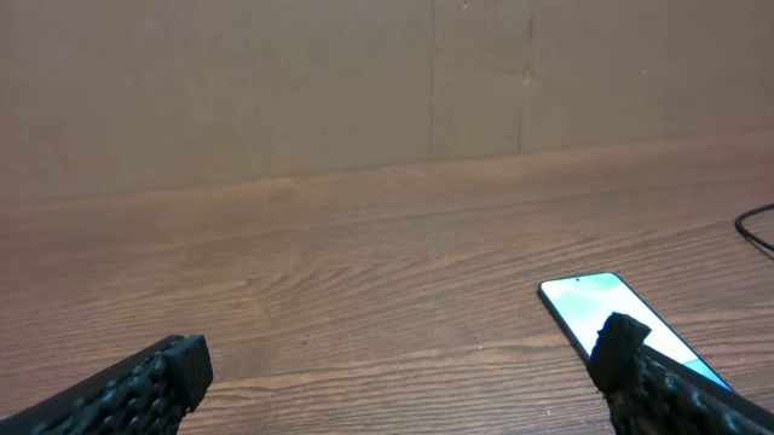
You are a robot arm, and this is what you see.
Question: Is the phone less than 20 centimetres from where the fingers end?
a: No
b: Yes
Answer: a: No

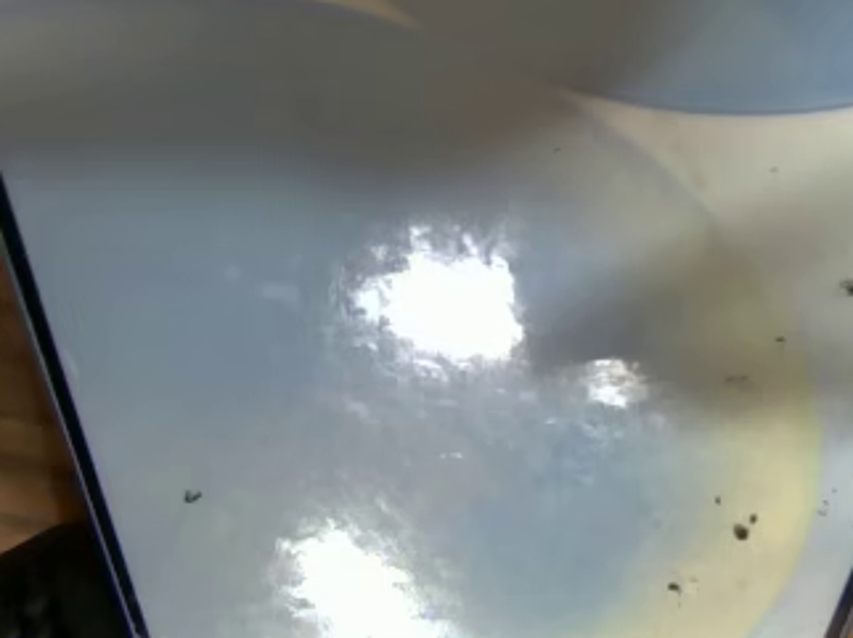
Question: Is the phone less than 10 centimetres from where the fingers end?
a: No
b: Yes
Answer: b: Yes

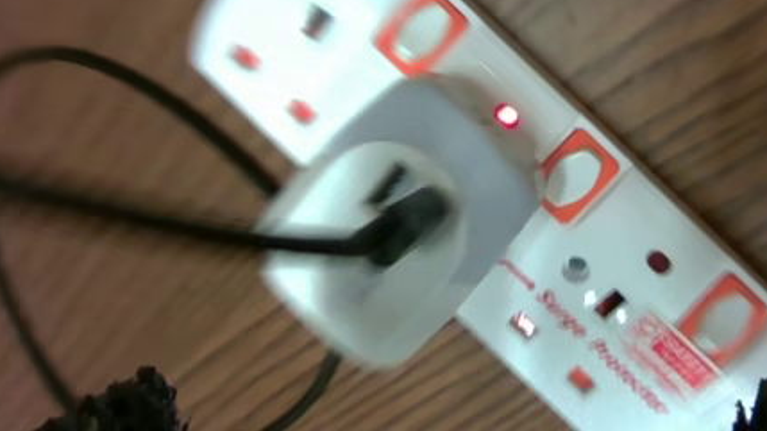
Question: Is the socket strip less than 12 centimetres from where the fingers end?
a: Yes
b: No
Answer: a: Yes

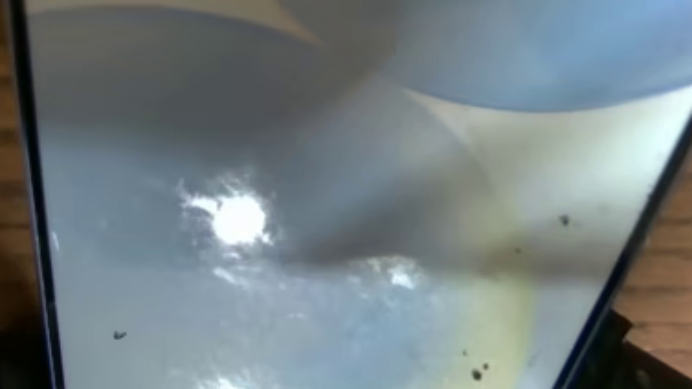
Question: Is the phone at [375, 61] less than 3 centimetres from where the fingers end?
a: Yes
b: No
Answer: b: No

